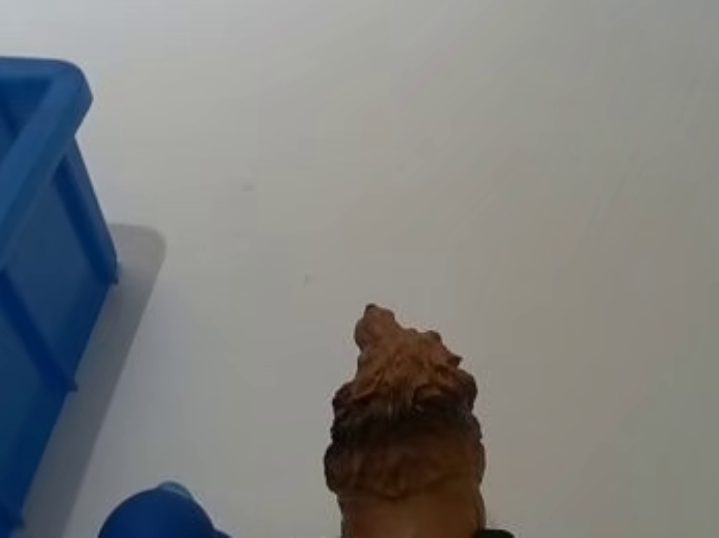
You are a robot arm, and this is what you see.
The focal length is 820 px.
Which is closest to the camera between the point at column 331, row 212 and the dark brown doll near column 402, row 458?
The dark brown doll near column 402, row 458
Give me the range from the camera to the point at column 121, row 520. Measure in cm. Don't use digits.
Eighteen centimetres
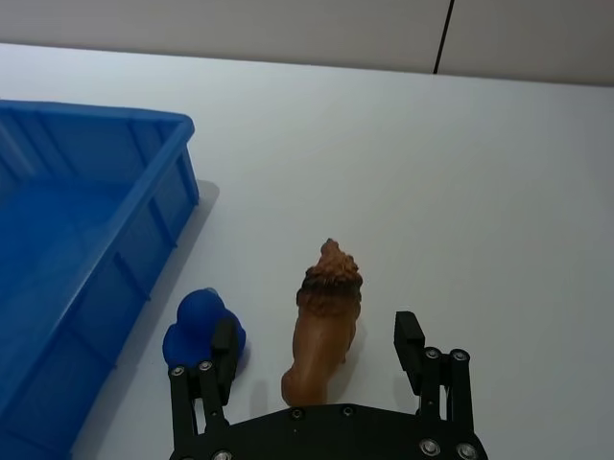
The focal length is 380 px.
Which is closest to the camera between the brown doll near column 323, row 322 and the point at column 581, row 157?
The brown doll near column 323, row 322
Give me the range from the camera to the point at column 438, row 135. Measure in cm. Don't use digits.
Thirty-eight centimetres
